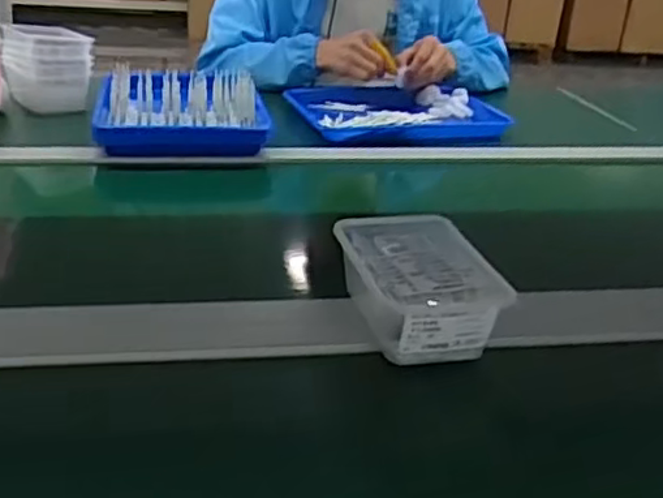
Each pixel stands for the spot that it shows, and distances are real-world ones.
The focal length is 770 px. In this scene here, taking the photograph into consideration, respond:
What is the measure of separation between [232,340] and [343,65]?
0.624 meters

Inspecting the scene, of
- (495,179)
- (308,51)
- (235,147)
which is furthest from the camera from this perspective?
(495,179)

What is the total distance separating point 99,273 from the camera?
4.149ft

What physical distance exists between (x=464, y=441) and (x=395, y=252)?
6.82 inches

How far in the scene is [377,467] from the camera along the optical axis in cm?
69.4

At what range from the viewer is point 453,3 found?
1.605 metres

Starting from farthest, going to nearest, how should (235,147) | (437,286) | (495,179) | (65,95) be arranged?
(495,179), (65,95), (235,147), (437,286)

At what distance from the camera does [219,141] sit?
1.095m

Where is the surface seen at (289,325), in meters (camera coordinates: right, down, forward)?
(-0.048, 0.087, 0.889)

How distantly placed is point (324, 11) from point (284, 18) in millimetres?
86

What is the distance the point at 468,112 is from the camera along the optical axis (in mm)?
1386

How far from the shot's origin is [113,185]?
3.748 feet

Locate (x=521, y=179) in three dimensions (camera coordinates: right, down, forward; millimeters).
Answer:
(395, -145, 1630)

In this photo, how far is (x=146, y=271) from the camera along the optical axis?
1.270 metres

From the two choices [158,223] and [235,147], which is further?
[158,223]

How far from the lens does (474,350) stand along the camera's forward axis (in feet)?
2.149

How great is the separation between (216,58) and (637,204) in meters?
0.846

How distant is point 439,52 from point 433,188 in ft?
1.284

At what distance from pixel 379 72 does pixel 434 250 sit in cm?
72.8

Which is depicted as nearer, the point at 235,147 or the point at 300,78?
the point at 235,147

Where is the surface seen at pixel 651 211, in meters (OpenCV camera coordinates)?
(0.589, -0.069, 1.455)

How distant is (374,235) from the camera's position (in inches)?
28.51

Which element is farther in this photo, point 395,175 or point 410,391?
point 395,175
